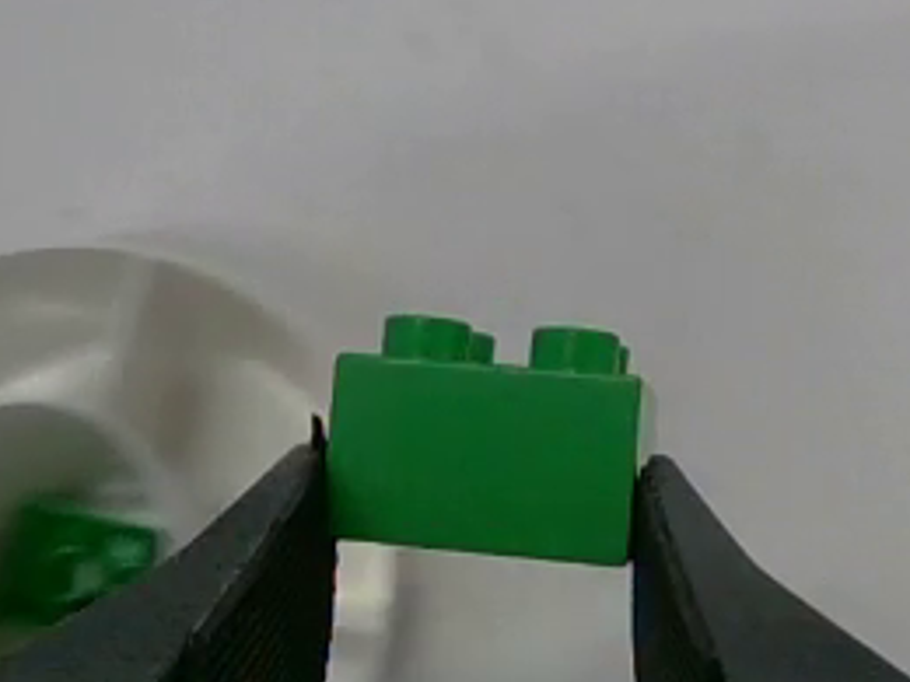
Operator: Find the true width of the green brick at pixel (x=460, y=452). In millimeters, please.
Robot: Approximately 19 millimeters
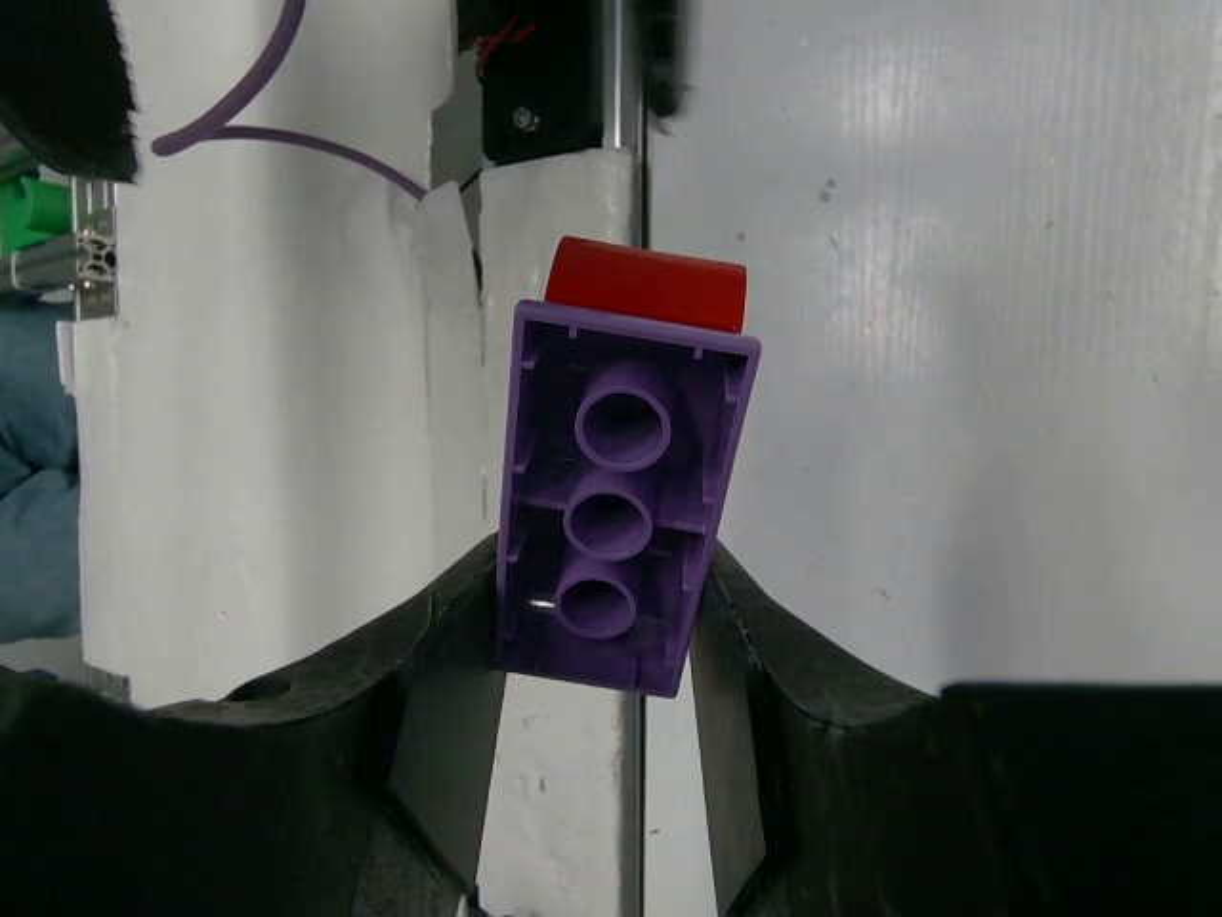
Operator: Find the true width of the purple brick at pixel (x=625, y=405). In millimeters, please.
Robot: Approximately 29 millimeters
